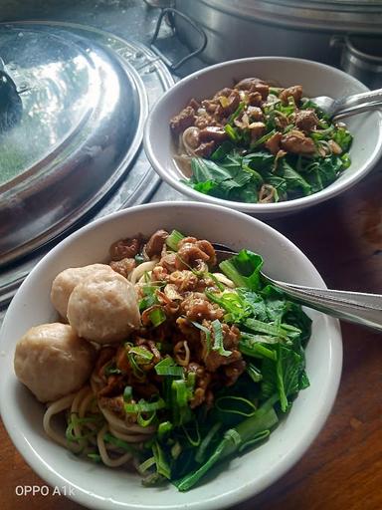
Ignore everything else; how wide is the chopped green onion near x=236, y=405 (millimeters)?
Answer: 9 mm
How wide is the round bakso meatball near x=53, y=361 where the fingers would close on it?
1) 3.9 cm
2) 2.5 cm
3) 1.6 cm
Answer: 1
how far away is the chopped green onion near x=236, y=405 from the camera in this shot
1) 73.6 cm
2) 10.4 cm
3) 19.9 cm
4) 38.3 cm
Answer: 4
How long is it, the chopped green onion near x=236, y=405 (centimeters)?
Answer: 2.1 cm
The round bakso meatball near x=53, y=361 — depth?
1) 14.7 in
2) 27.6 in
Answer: 1
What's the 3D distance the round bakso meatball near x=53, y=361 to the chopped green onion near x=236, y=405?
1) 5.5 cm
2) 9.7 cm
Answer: 2
